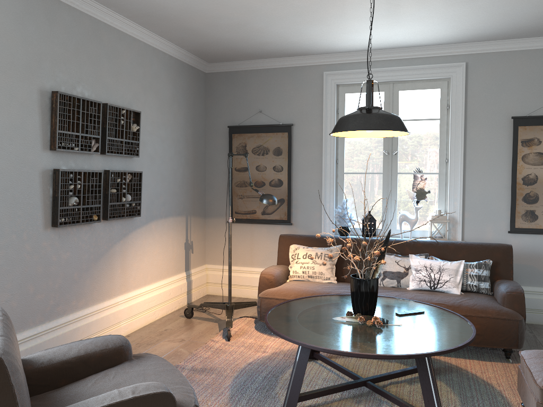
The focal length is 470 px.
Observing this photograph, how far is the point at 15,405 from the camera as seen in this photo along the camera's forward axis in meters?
1.57

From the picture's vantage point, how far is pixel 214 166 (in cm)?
561

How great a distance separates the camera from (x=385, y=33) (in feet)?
14.3

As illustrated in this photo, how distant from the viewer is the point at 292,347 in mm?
3836

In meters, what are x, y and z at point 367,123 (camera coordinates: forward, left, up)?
(2.75, -0.56, 0.45)

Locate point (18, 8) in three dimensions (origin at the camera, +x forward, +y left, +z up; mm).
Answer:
(3037, 1635, 1242)

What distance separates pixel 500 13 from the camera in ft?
12.5

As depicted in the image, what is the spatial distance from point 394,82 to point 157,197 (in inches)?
108

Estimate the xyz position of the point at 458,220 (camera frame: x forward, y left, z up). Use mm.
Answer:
(4742, -1890, -205)

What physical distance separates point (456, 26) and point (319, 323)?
292cm

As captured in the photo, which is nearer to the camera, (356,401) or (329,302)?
(356,401)

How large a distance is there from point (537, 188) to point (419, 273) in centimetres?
156

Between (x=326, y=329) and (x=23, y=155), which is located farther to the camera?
(x=23, y=155)

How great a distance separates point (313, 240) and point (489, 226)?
1.76 metres

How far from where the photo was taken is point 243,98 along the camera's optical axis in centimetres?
546

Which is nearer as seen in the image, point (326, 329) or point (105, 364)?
point (105, 364)

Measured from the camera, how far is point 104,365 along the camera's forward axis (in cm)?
232

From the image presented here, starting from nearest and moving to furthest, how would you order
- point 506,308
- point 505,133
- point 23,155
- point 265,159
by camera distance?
1. point 23,155
2. point 506,308
3. point 505,133
4. point 265,159

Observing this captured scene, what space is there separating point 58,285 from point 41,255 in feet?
0.94

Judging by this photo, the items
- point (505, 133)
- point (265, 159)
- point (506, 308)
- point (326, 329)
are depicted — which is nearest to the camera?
point (326, 329)

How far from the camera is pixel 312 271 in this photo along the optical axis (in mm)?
4375

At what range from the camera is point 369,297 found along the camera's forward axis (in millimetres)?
2948

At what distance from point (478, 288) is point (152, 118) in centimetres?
332
